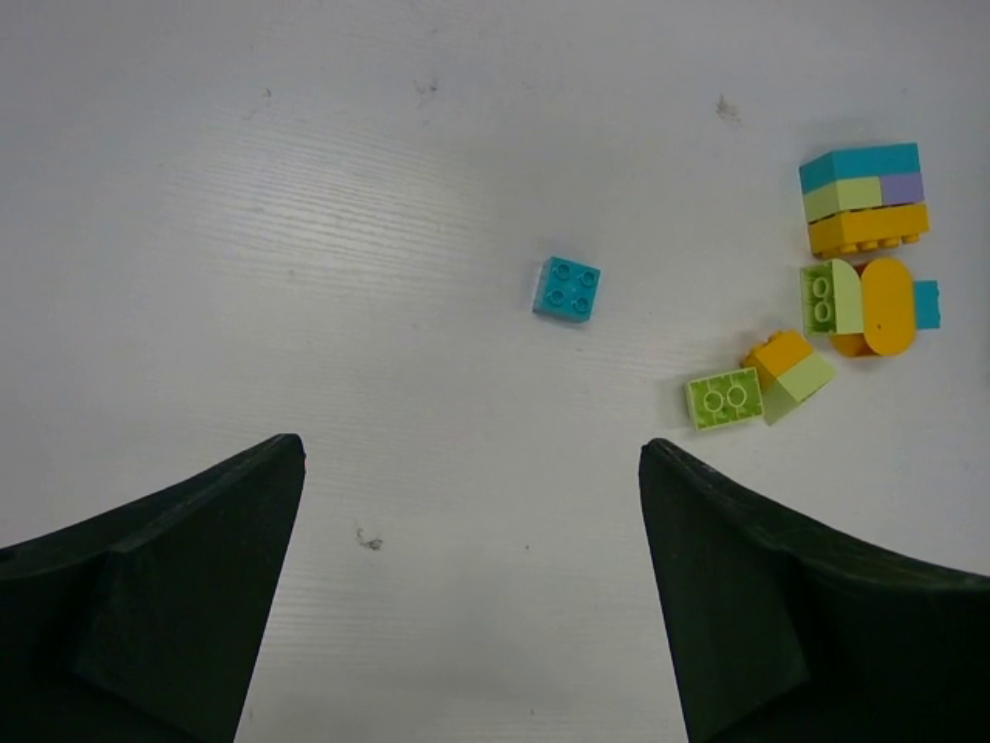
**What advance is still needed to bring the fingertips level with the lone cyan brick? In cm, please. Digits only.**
18.5

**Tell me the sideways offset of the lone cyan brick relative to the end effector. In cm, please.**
5.1 right

